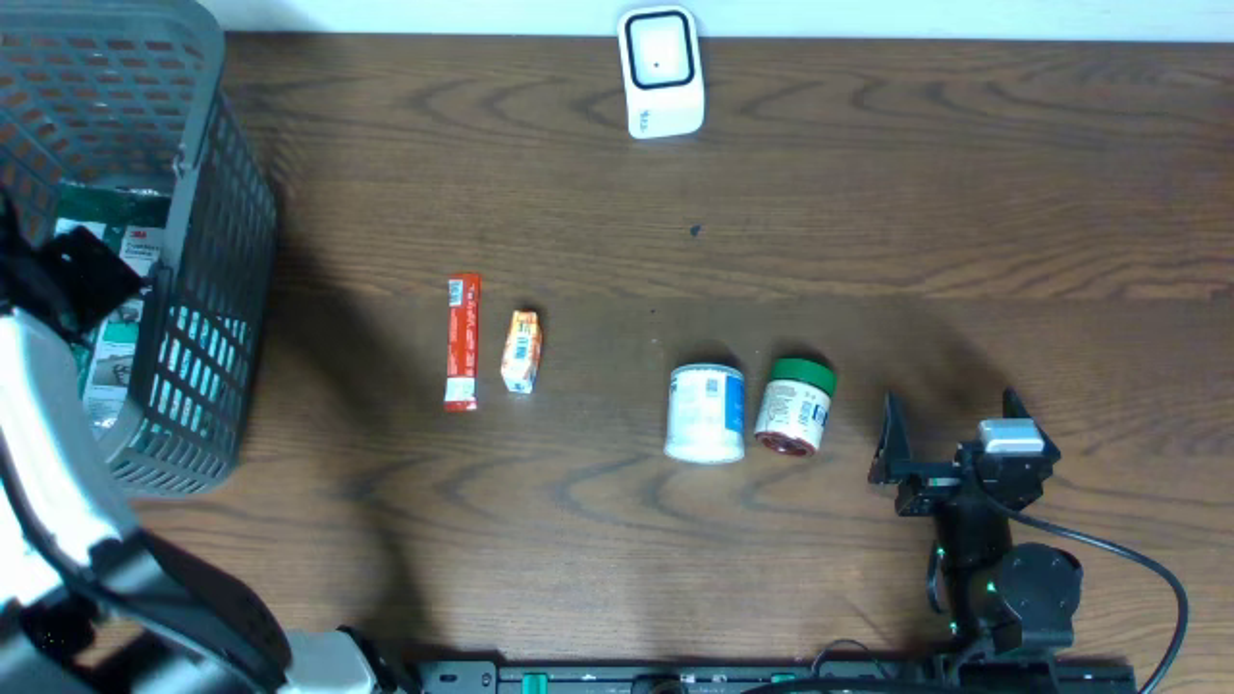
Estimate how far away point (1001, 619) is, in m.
0.61
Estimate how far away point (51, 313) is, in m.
0.53
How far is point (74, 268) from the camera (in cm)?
67.1
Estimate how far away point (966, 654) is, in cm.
65.1
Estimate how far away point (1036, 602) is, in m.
0.59
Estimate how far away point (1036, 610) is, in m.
0.59
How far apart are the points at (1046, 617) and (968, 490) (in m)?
0.13
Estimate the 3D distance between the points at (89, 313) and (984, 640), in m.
0.73
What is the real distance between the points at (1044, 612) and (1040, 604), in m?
0.005
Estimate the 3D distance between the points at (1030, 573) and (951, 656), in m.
0.10
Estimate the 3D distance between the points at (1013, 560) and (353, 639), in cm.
49.9
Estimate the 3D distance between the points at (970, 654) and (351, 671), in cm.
45.9
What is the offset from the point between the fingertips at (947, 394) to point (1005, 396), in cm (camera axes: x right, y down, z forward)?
4.8, 0.1, -0.6
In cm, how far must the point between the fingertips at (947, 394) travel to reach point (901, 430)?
7.1
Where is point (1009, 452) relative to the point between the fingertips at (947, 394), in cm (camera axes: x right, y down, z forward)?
5.1, 4.9, -0.7
